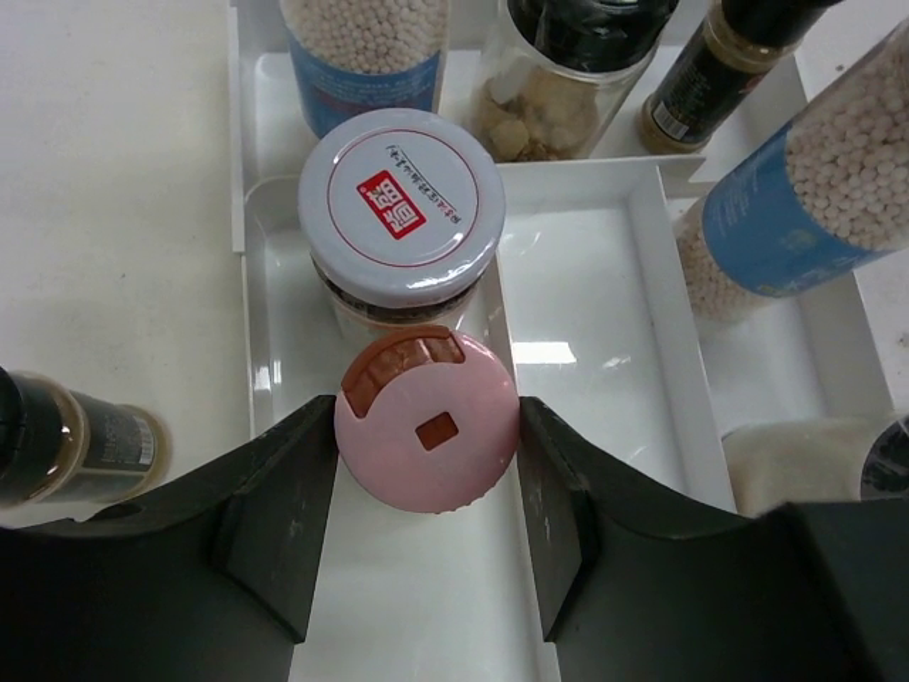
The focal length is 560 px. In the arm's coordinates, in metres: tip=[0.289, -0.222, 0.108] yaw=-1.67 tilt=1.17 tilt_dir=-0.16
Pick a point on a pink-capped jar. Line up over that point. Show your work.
Pink-capped jar: at (428, 405)
Where the gripper would land: (426, 410)
Error right in the picture ~ -0.002 m
Error up in the picture ~ -0.002 m
Picture right, in the arm's axes = (cos(yaw), sin(yaw)) = (cos(-1.67), sin(-1.67)) = (-0.099, -0.995)
Picture up, in the arm's axes = (-sin(yaw), cos(yaw)) = (0.995, -0.099)
Move = error right * picture right + error up * picture up = -0.002 * (-0.099, -0.995) + (-0.002) * (0.995, -0.099) = (-0.002, 0.002) m
Target = tip + move = (0.289, -0.222) + (-0.002, 0.002) = (0.287, -0.220) m
Distance to move = sqrt((-0.002)**2 + 0.002**2) = 0.003 m
Lined up before the move (within 0.02 m)? 0.003 < 0.02, so yes
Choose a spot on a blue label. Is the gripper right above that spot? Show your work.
Blue label: at (335, 95)
Where the gripper would land: (426, 410)
Error right in the picture ~ -0.031 m
Error up in the picture ~ 0.114 m
Picture right, in the arm's axes = (cos(yaw), sin(yaw)) = (cos(-1.67), sin(-1.67)) = (-0.099, -0.995)
Picture up, in the arm's axes = (-sin(yaw), cos(yaw)) = (0.995, -0.099)
Move = error right * picture right + error up * picture up = -0.031 * (-0.099, -0.995) + 0.114 * (0.995, -0.099) = (0.116, 0.020) m
Target = tip + move = (0.289, -0.222) + (0.116, 0.020) = (0.405, -0.202) m
Distance to move = sqrt(0.116**2 + 0.020**2) = 0.118 m
Lined up (within 0.02 m)? 0.118 >= 0.02, so no
